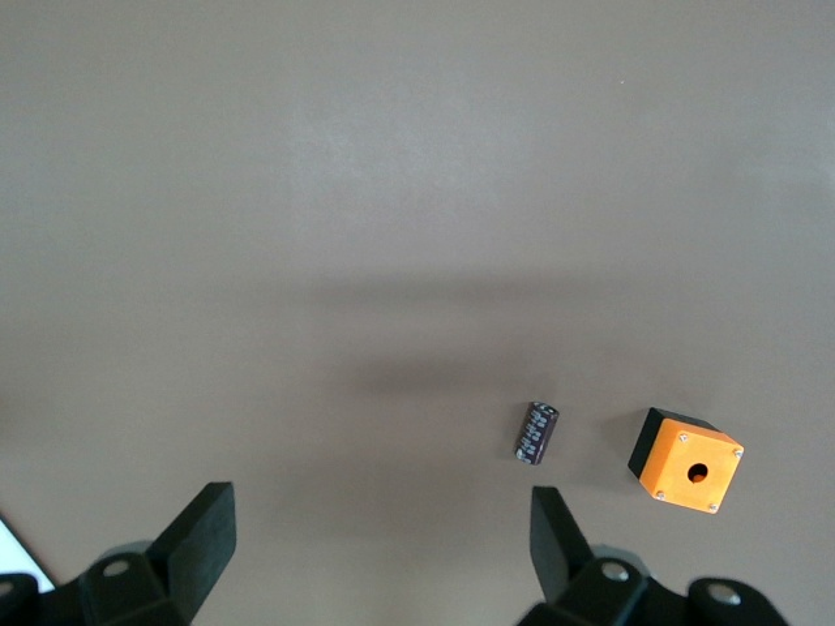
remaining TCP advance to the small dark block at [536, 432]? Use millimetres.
about 362 mm

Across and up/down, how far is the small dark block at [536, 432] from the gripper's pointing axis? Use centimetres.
13.8 cm to the right / 10.8 cm down

